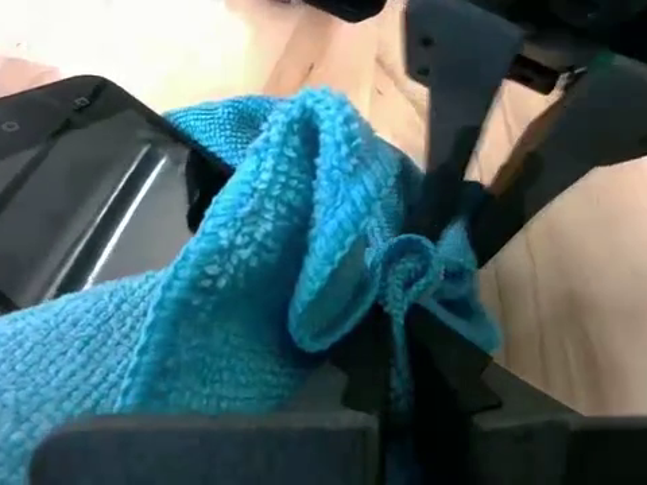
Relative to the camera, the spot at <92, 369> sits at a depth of 3.2 inches.
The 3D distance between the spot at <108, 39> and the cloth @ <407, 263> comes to 8.9 inches.
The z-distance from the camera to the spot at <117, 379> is 3.1 inches.
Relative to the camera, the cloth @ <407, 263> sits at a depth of 3.8 inches.
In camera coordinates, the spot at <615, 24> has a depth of 3.8 inches.
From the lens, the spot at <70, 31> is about 9.6 inches away.
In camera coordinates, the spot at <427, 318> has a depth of 3.7 inches.
